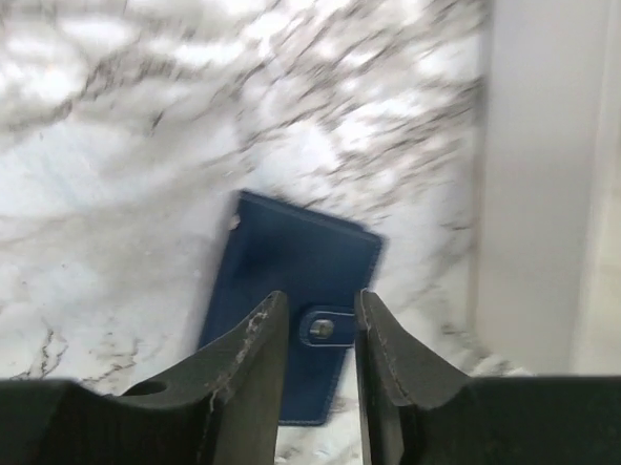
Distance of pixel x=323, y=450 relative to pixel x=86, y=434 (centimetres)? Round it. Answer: 25 centimetres
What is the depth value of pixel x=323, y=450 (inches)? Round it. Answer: 10 inches
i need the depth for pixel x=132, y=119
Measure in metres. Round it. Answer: 0.18 metres
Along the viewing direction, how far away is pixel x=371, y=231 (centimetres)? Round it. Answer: 25 centimetres
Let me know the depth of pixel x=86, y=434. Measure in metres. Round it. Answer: 0.04 metres
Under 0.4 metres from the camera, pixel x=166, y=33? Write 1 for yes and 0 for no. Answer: 1
